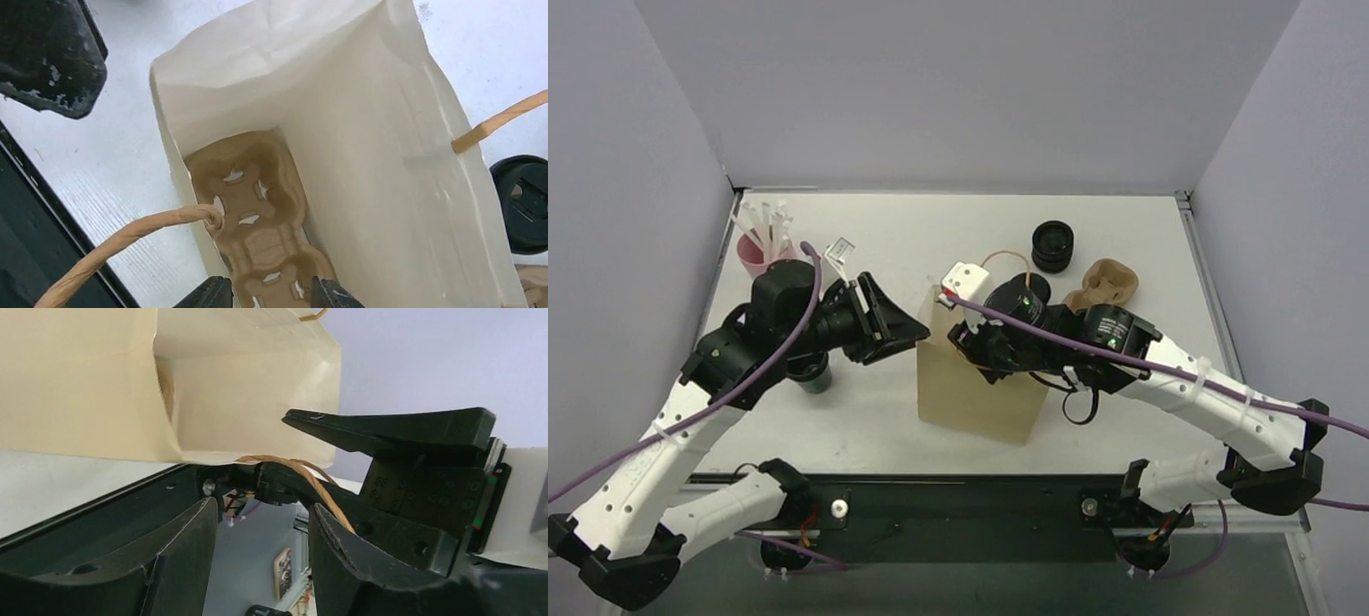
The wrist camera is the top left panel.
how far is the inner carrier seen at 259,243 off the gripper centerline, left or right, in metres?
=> 0.009 metres to the left
